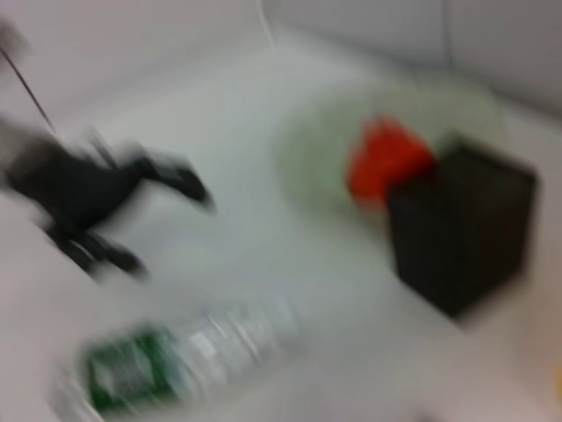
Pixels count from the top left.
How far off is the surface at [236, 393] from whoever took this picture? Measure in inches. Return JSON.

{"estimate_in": 16.3}

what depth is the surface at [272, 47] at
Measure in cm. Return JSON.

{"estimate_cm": 97.7}

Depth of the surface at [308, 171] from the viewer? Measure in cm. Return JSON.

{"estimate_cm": 57.3}

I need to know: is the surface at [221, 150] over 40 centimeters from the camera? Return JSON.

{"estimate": true}

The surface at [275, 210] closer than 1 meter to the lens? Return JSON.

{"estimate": true}

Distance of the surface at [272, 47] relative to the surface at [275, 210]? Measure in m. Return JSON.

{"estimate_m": 0.472}

